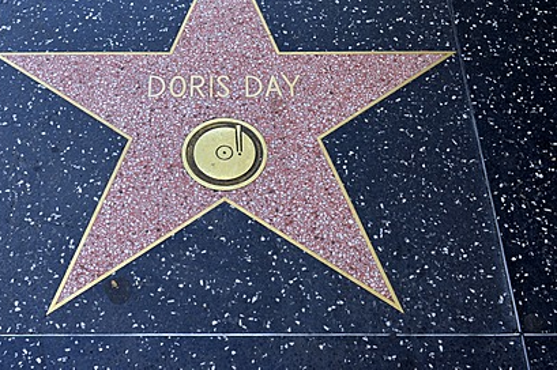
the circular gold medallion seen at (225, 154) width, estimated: 14 cm
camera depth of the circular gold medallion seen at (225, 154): 172 cm
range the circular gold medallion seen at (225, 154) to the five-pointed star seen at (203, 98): 12 cm
